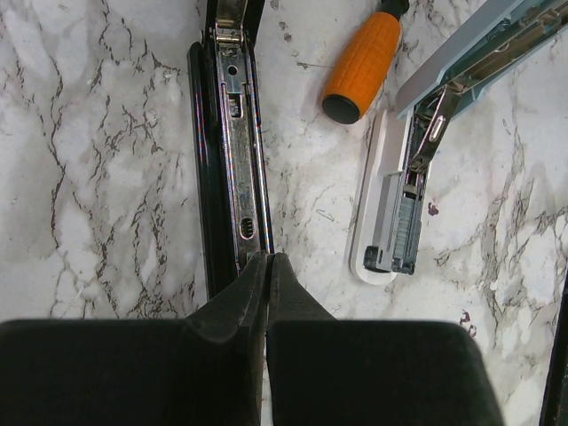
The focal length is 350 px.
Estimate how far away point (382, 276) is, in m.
0.203
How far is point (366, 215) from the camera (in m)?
0.199
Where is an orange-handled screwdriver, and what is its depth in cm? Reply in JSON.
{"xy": [358, 75], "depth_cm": 17.8}
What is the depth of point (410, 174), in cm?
18.9
